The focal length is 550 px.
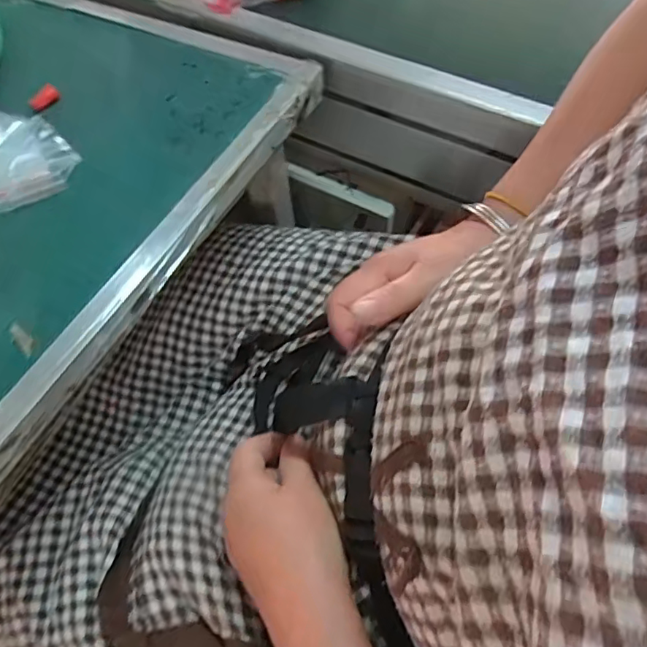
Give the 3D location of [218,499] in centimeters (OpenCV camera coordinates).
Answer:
(-7.3, 12.2, 38.4)

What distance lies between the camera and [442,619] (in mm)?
232

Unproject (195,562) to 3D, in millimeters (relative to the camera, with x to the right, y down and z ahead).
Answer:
(-81, 150, 349)

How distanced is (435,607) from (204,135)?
363 mm

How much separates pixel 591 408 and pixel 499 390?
0.036 metres

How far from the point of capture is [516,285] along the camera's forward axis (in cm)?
19.2

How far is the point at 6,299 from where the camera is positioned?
1.196 ft

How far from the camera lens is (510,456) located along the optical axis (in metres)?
0.176

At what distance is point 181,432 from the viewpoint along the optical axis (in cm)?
49.7

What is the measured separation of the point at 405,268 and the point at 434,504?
0.524 feet

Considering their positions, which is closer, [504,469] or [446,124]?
[504,469]

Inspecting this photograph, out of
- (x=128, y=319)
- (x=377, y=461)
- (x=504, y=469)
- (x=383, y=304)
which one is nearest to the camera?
(x=504, y=469)

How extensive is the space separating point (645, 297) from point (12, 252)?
38.5 centimetres

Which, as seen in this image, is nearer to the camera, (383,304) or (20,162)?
(383,304)

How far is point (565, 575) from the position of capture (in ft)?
0.466

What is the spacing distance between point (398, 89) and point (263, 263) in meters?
0.185

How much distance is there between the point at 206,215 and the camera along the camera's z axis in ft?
1.295

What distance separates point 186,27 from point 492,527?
1.665 ft

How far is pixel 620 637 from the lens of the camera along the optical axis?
0.123 metres

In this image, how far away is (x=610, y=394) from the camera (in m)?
0.147

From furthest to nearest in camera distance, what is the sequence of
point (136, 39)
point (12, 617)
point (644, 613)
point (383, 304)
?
point (136, 39)
point (12, 617)
point (383, 304)
point (644, 613)

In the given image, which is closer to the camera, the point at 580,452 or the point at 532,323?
the point at 580,452

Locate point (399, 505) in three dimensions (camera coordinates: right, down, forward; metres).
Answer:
(0.033, 0.080, 0.244)
